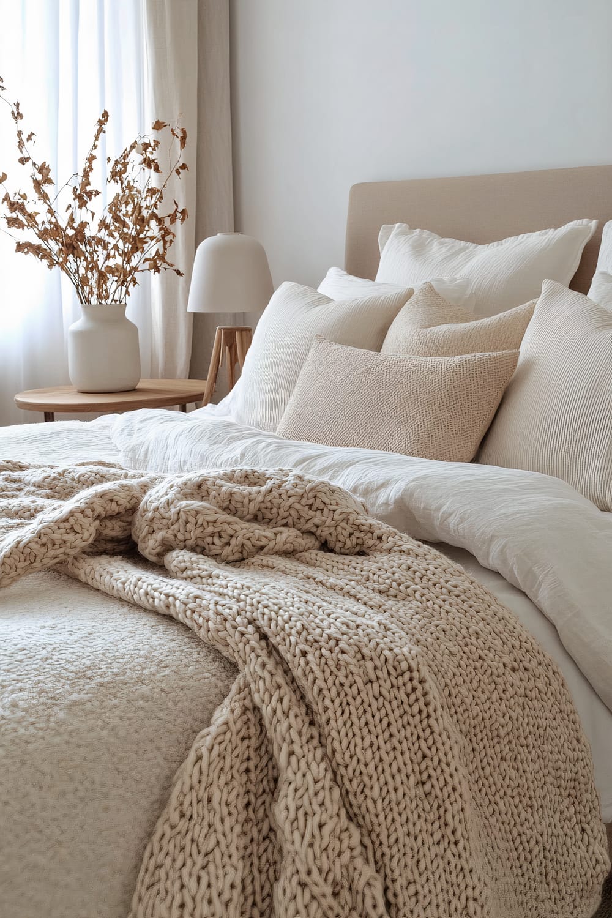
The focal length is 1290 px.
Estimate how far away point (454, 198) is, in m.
3.50
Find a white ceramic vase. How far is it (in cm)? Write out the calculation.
Location: (104, 350)
Endpoints: (102, 303), (106, 391)
Size in the image = sqrt((106 - 102)**2 + (391 - 303)**2) = 88 px
True size ~ 25.9 cm
Distance = focal length * true size / size in the image = 1290 * 25.9 / 88 = 379.7 cm
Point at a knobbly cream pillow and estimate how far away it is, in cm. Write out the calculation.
Location: (397, 401)
Endpoints: (289, 401), (500, 398)
Size in the image = sqrt((500 - 289)**2 + (401 - 398)**2) = 211 px
True size ~ 44.7 cm
Distance = focal length * true size / size in the image = 1290 * 44.7 / 211 = 273.3 cm
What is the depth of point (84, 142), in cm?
405.5
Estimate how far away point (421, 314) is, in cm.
299.0
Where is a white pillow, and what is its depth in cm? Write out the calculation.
Location: (486, 262)
Endpoints: (380, 262), (578, 262)
Size in the image = 578 - 380 = 198 px
True size ~ 48.5 cm
Distance = focal length * true size / size in the image = 1290 * 48.5 / 198 = 316.0 cm
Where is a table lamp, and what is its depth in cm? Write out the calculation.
Location: (229, 291)
Endpoints: (207, 403), (233, 232)
Size in the image = sqrt((233 - 207)**2 + (403 - 232)**2) = 173 px
True size ~ 51.3 cm
Distance = focal length * true size / size in the image = 1290 * 51.3 / 173 = 382.5 cm
